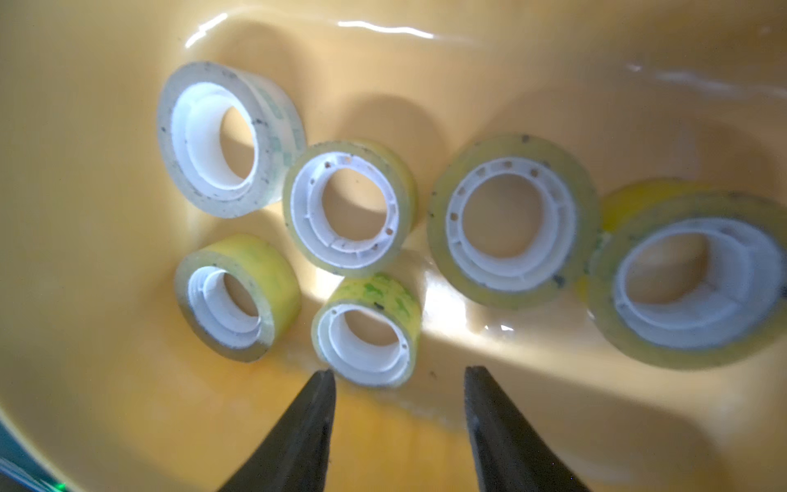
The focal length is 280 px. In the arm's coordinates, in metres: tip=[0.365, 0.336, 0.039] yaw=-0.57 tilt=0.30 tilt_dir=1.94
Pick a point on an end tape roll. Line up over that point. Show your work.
End tape roll: at (340, 255)
Spot straight below the gripper: (394, 389)
Error right in the image: about -0.017 m
Error up in the image: about 0.046 m
Image right, in the arm's axes = (cos(yaw), sin(yaw)) = (cos(-0.57), sin(-0.57)) = (0.842, -0.540)
Image up, in the arm's axes = (-sin(yaw), cos(yaw)) = (0.540, 0.842)
Move = error right * image right + error up * image up = -0.017 * (0.842, -0.540) + 0.046 * (0.540, 0.842) = (0.011, 0.048) m
Goal = tip + move = (0.365, 0.336) + (0.011, 0.048) = (0.376, 0.384) m
Distance to move = sqrt(0.011^2 + 0.048^2) = 0.049 m
Already lined up (within 0.02 m)? 0.049 >= 0.02, so no
